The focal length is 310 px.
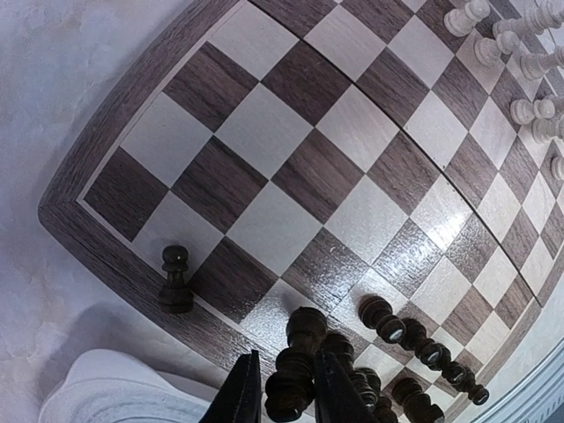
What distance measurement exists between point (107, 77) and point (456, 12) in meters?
0.189

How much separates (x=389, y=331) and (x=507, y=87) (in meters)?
0.153

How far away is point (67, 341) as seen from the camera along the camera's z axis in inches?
5.94

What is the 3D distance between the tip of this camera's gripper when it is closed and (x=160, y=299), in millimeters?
59

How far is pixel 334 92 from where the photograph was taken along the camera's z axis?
12.9 cm

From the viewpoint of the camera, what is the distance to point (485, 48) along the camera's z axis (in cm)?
12.8

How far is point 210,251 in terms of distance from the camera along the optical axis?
131 millimetres

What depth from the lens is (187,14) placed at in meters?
0.117

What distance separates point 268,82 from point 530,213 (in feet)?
0.561

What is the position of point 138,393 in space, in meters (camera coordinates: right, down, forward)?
(-0.086, 0.108, 0.150)

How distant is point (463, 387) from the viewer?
147 millimetres

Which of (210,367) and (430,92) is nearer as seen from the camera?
(430,92)

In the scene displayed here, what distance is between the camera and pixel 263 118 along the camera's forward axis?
0.417ft

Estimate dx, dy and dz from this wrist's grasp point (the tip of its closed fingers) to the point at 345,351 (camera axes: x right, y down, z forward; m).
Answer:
(0.028, 0.014, 0.039)

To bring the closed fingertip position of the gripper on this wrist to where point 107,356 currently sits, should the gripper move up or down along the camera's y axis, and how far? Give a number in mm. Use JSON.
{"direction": "down", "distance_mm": 22}

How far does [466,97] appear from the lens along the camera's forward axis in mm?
137

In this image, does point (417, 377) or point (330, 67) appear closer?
point (330, 67)

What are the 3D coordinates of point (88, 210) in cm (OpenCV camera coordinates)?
(-8.8, -0.1, 12.2)

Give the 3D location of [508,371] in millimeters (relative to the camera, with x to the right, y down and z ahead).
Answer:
(199, 141, 198)

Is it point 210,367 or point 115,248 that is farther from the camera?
point 210,367

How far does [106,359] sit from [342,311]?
122 millimetres

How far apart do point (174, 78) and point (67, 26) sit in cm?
9.7

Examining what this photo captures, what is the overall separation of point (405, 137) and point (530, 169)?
0.096m

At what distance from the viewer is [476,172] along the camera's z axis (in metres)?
0.142

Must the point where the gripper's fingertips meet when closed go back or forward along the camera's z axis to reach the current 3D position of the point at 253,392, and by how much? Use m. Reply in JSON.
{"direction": "back", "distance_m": 0.022}
